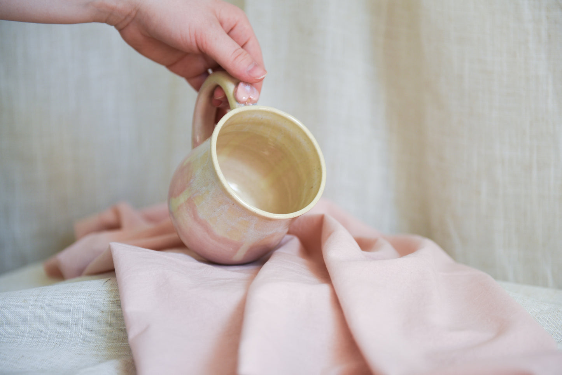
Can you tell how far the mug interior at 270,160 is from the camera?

From the viewpoint of this photo, the mug interior at 270,160 is 415 mm away.

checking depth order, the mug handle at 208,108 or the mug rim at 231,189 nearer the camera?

Between the mug handle at 208,108 and the mug rim at 231,189, the one closer to the camera is the mug rim.

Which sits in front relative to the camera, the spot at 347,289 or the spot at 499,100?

Between the spot at 499,100 and the spot at 347,289, the nearer to the camera turns out to be the spot at 347,289.

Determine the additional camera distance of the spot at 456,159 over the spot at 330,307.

How much farther the spot at 456,159 is than the spot at 330,307 from the camera: 150 mm.

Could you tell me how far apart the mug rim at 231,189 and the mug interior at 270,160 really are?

The distance separating the mug rim at 231,189 and the mug interior at 270,160 is roughly 90 mm.

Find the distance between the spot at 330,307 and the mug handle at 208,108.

The estimated distance from the mug handle at 208,108 to the spot at 330,307 is 175 mm.

